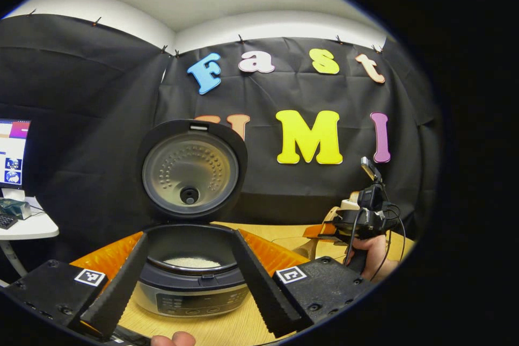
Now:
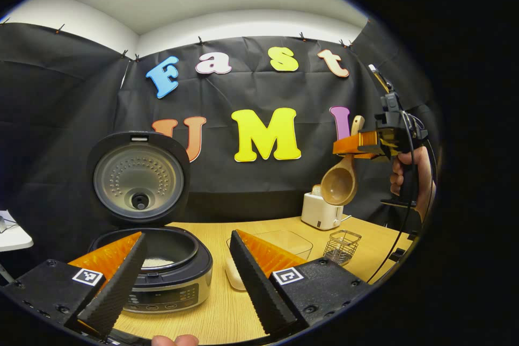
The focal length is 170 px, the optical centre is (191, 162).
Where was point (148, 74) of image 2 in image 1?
[189, 70]
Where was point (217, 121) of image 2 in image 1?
[261, 120]
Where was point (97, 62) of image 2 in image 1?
[138, 55]
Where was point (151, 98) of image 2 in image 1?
[193, 94]
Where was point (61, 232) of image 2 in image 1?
[89, 223]
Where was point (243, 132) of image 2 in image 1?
[287, 133]
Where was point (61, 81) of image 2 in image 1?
[101, 72]
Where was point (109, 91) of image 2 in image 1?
[149, 84]
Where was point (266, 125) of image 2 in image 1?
[310, 127]
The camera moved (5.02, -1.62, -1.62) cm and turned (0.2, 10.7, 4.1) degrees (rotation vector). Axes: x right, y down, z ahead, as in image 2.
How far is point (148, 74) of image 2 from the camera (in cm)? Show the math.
In image 1: (189, 70)
Lens distortion: too large to triangulate
Depth by eye ≈ 105.4 cm
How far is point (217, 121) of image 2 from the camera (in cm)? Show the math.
In image 1: (261, 120)
Lens distortion: too large to triangulate
Depth by eye ≈ 84.7 cm
